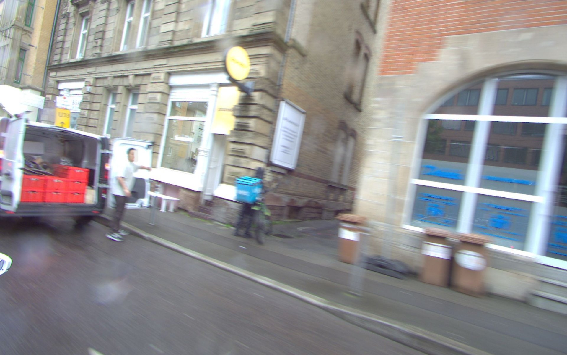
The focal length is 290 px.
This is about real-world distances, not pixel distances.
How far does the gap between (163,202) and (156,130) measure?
2.67 metres

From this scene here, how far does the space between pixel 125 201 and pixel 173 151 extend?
16.9 ft

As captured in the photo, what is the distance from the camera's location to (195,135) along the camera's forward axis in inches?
454

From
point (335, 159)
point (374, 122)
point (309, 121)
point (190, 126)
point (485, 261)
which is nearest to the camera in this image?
point (485, 261)

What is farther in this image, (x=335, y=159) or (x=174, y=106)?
(x=335, y=159)

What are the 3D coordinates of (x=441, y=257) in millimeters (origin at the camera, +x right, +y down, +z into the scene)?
(2605, 1152, 4835)

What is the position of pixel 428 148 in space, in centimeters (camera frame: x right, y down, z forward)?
(479, -117, 975)

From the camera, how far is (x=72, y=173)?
5.89 meters

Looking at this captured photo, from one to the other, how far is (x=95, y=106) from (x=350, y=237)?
12.8 meters

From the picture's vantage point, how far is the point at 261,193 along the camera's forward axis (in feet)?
24.0

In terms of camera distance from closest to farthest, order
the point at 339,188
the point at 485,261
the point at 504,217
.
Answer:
the point at 485,261
the point at 504,217
the point at 339,188

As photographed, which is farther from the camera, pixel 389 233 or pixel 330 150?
pixel 330 150

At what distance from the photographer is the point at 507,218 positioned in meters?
5.02

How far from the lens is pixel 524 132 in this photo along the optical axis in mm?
8807

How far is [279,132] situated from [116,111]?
24.7 feet

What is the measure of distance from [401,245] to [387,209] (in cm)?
70

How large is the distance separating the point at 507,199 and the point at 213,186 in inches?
296

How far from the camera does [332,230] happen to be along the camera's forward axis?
9860 millimetres

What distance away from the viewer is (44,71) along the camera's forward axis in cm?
1797

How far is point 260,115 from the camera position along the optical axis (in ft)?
25.2

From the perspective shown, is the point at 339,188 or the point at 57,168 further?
the point at 339,188

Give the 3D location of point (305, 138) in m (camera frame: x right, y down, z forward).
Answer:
(0.69, -1.51, 9.87)

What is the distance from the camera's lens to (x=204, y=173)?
8970mm
